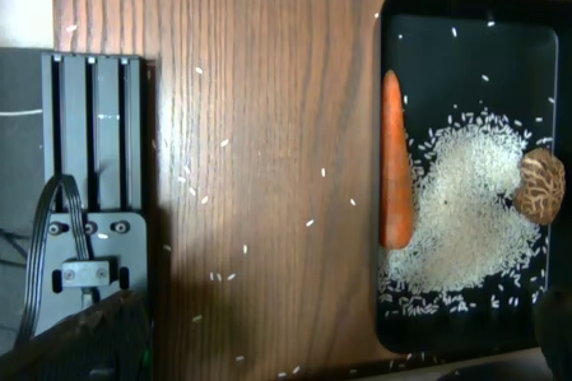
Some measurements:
Query: Which way to the carrot located at (x=396, y=177) from the tool tip, left or right?
Result: right
Query: How far apart are the jaw tips and the black tray located at (x=535, y=52)?
Result: approx. 33.4 centimetres
Query: What's the depth of the carrot located at (x=396, y=177) in this frame?
Result: approx. 31.1 centimetres
